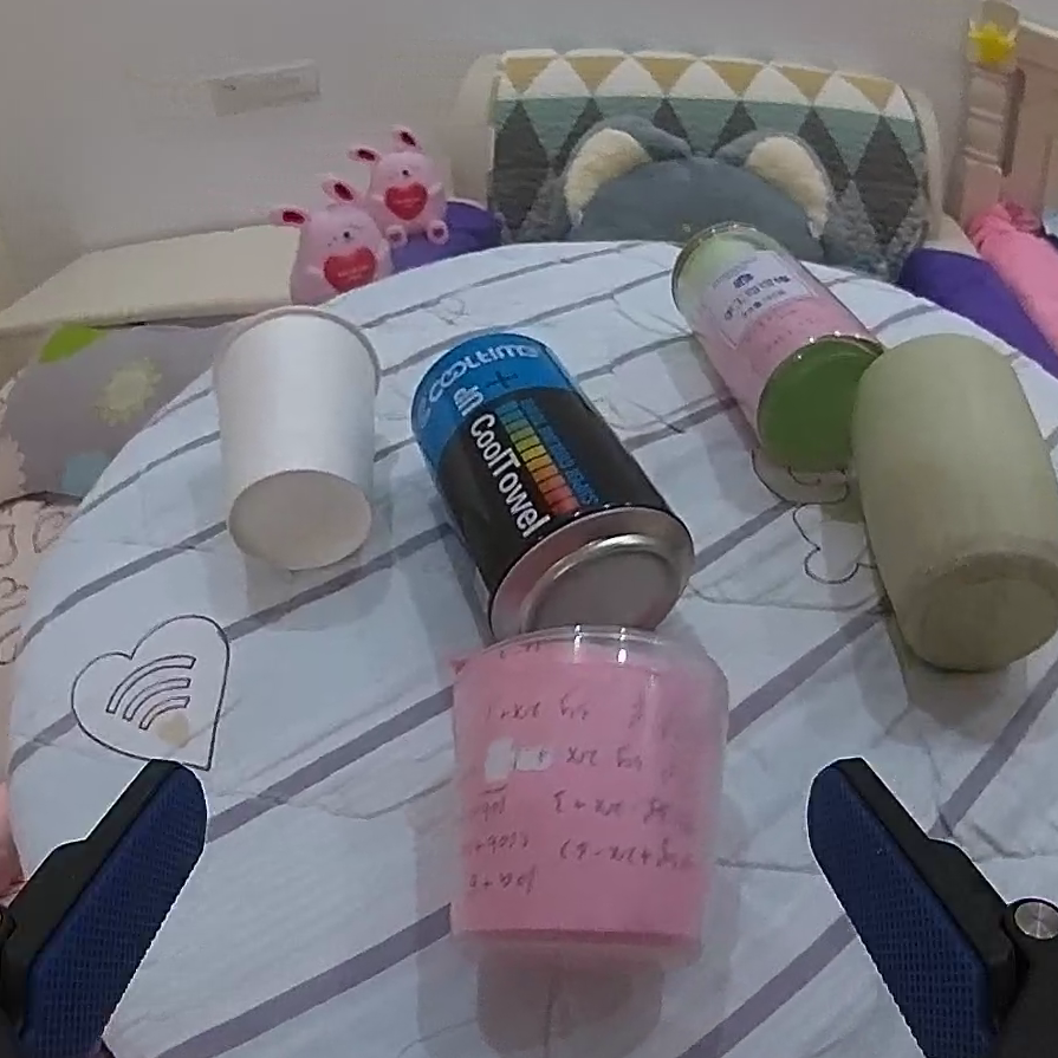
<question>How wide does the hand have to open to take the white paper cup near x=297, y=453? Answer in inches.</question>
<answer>2.3 in.</answer>
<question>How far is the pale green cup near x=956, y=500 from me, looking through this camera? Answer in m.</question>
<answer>0.187 m.</answer>
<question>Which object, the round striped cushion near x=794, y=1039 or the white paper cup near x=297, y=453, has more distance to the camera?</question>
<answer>The white paper cup.</answer>
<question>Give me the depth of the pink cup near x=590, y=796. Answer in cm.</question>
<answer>13.8 cm.</answer>
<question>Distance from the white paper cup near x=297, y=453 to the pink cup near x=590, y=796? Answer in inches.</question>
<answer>6.1 in.</answer>
